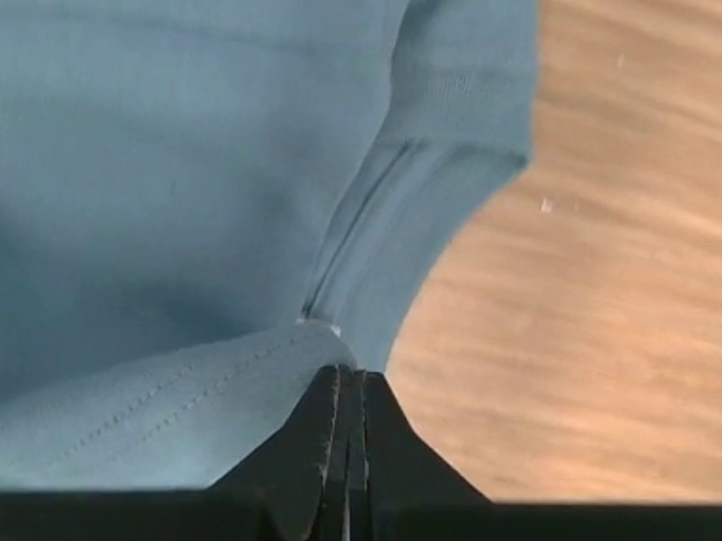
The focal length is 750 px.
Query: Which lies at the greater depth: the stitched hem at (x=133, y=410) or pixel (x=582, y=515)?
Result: stitched hem at (x=133, y=410)
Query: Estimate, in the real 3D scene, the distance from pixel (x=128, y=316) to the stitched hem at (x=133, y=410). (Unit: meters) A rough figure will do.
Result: 0.03
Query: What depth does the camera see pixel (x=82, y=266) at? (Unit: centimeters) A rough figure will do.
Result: 20
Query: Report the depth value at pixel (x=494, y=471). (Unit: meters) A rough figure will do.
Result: 0.25
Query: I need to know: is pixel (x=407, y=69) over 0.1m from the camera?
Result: yes
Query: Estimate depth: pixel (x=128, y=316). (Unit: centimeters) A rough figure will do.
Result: 21
